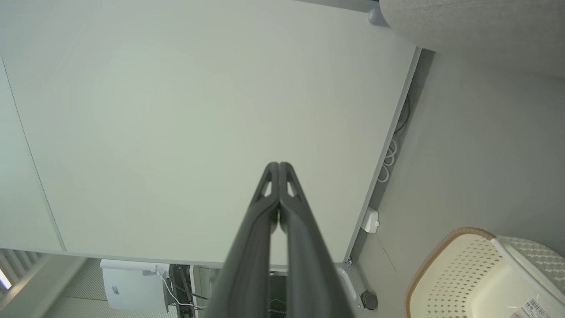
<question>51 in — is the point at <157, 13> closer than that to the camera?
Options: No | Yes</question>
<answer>Yes</answer>
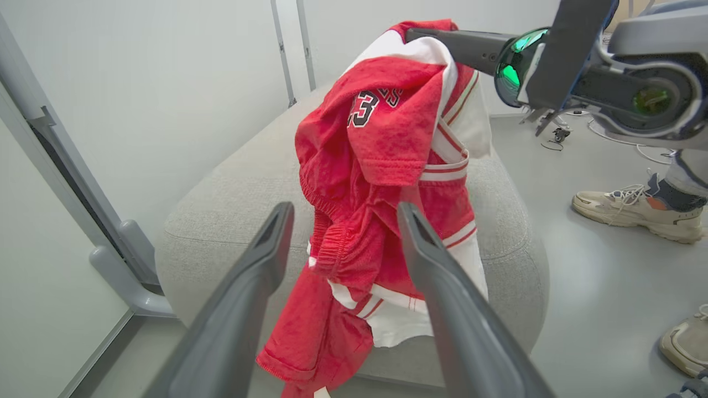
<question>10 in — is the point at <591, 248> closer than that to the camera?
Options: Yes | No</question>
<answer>No</answer>
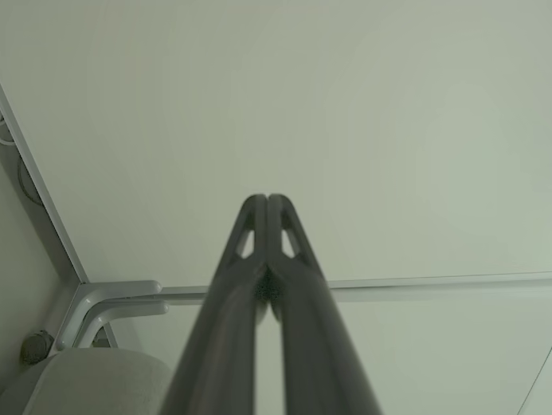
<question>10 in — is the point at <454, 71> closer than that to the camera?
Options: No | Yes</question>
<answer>No</answer>
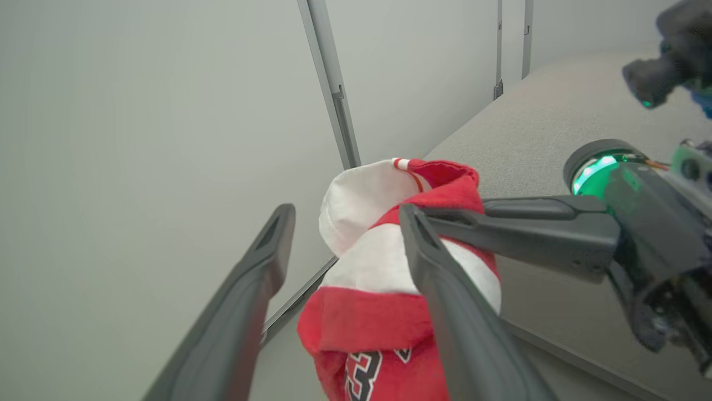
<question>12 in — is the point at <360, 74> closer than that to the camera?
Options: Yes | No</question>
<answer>No</answer>
